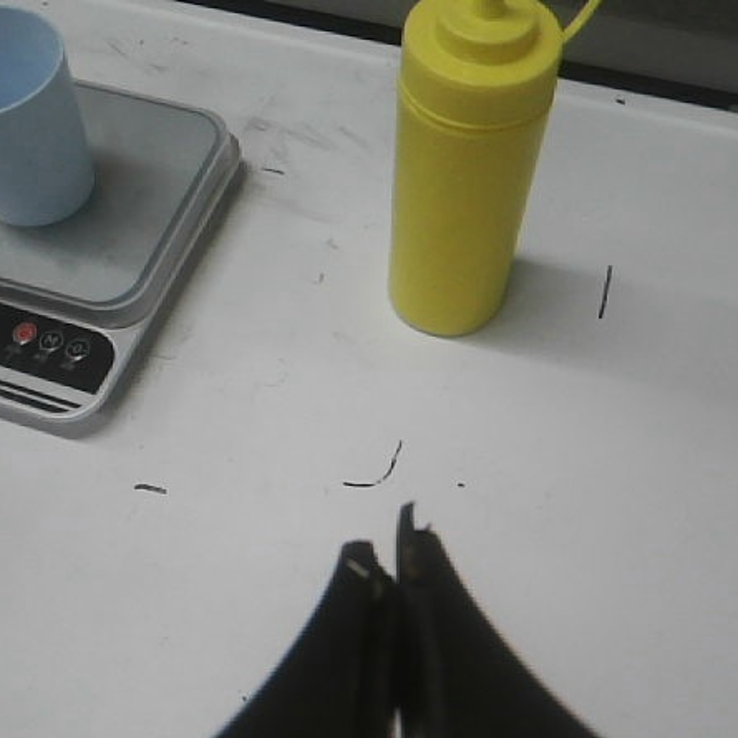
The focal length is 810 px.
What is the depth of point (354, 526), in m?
0.386
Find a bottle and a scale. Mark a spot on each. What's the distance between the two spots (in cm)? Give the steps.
Bottle: pixel (465, 184), depth ≈ 33.9 cm
Scale: pixel (37, 282), depth ≈ 40.8 cm
Gap in the image plane ≈ 20.8 cm
Depth gap = 40.8 - 33.9 = 6.9 cm
Total distance = √(gap in the image plane² + depth gap²) = √(20.8² + 6.9²) = 21.9 cm
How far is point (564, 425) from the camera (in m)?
0.417
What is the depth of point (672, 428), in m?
0.416
